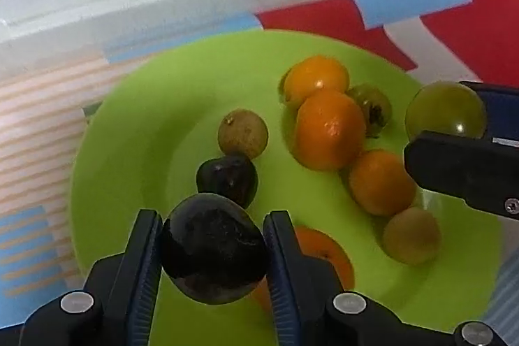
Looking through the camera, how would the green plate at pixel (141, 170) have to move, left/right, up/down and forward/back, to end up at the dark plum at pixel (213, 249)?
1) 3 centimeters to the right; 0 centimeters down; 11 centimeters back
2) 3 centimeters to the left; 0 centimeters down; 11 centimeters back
1
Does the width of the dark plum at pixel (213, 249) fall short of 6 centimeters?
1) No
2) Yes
2
